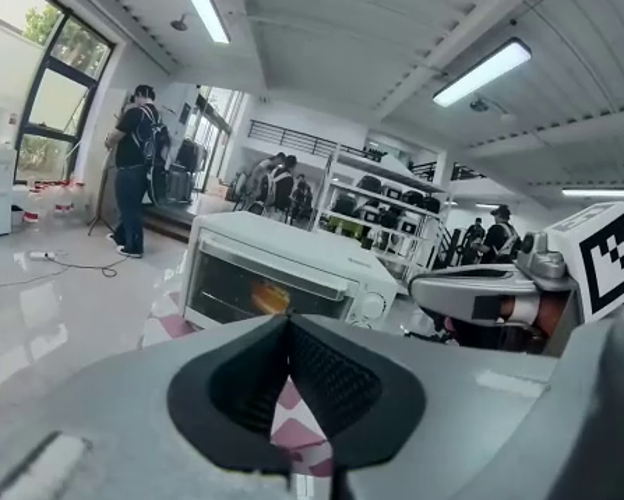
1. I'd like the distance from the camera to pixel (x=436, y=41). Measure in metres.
I'd say 1.27m.
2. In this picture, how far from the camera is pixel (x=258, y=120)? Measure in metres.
Somewhere near 3.52m.
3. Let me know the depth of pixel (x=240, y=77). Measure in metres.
Close to 2.61m.
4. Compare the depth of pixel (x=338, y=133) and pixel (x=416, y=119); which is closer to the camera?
Going with pixel (x=416, y=119).
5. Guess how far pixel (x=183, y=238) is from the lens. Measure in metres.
Estimated at 2.75m.
